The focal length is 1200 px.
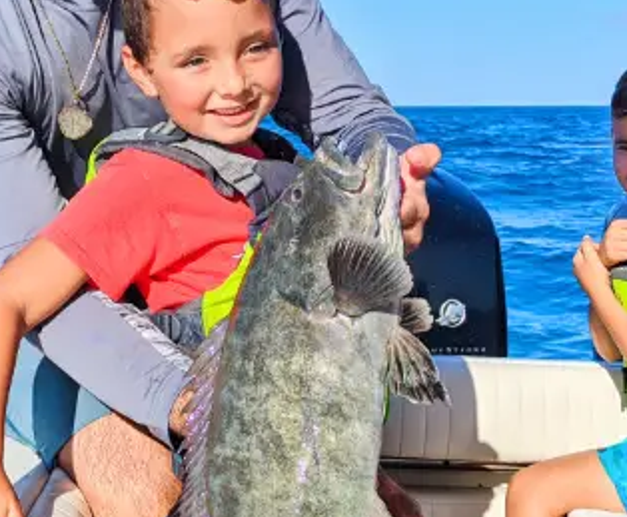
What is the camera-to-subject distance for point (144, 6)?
2.89 m

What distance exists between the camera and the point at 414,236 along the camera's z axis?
2.58 metres

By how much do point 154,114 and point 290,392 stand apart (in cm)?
183

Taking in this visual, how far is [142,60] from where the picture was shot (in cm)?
298

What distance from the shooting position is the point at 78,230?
278cm

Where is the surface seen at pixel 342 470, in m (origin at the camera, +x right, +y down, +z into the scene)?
(0.05, 0.37, 2.12)

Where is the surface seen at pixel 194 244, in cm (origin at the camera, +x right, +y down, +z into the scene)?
(-29, -3, 292)

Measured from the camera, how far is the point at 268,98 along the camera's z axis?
9.73 ft

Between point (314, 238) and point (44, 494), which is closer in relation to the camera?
point (314, 238)

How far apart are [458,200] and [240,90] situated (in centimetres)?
245

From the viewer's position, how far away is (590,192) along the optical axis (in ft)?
69.7

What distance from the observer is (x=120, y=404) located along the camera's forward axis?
280 centimetres

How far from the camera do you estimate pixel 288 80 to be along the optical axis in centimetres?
380

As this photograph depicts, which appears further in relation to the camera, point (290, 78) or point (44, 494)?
point (290, 78)

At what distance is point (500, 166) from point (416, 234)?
24.1m

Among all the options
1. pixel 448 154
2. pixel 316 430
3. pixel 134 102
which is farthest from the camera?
pixel 448 154

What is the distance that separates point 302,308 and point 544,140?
37.1 metres

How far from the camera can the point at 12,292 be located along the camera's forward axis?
273 cm

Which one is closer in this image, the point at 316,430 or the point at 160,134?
the point at 316,430

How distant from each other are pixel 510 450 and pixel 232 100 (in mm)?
1531

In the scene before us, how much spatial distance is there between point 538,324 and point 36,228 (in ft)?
33.7

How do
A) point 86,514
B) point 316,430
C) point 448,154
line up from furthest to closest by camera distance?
point 448,154
point 86,514
point 316,430

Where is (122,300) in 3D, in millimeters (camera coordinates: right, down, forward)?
(-470, 103, 2952)
